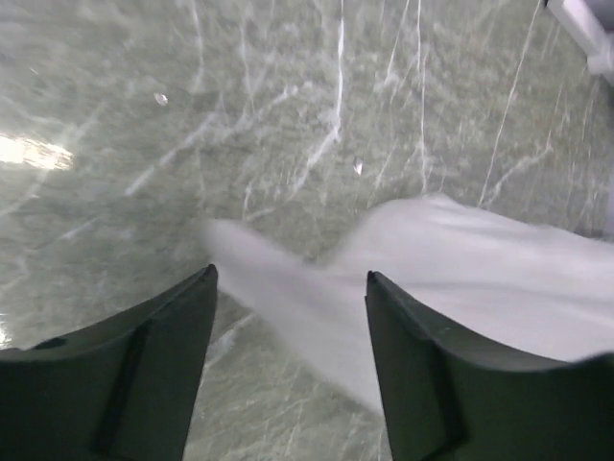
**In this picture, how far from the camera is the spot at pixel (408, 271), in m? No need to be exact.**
0.38 m.

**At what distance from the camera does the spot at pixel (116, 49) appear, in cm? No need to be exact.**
23 cm.

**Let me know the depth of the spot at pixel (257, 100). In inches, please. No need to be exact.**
11 in.

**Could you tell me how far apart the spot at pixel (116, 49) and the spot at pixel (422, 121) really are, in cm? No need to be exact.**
28 cm.

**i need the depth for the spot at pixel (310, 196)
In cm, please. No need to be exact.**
32 cm.

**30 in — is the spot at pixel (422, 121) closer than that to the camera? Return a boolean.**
True

